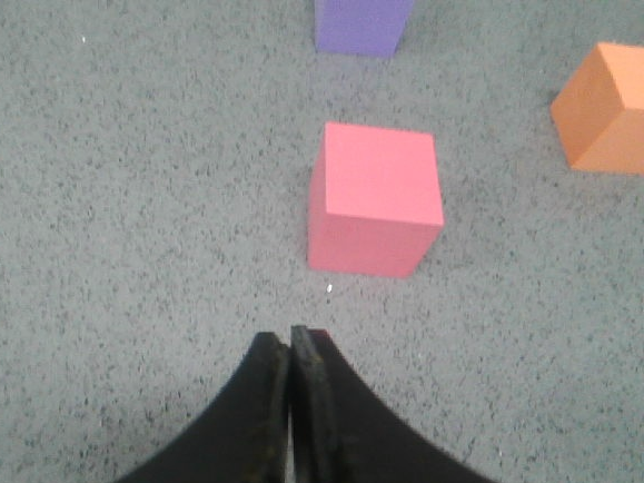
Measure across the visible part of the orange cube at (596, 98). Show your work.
Physical size: about 8.4 cm
Edges: (596, 45), (596, 171)
Size in pixels = 171 - 45 = 126 px
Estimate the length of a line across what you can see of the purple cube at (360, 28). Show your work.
Physical size: about 6.4 cm
Edges: (315, 28), (404, 28)
Size in pixels = 404 - 315 = 89 px
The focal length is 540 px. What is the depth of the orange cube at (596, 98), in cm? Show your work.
Distance from the camera = focal length * physical size / size in pixels = 540 * 8.4 / 126 = 36.0 cm
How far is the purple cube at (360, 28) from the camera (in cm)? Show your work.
Distance from the camera = focal length * physical size / size in pixels = 540 * 6.4 / 89 = 38.8 cm
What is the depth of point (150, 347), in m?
0.280
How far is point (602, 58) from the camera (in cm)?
35.4
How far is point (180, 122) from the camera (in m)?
0.360
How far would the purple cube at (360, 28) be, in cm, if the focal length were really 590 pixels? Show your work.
Distance from the camera = focal length * physical size / size in pixels = 590 * 6.4 / 89 = 42.4 cm
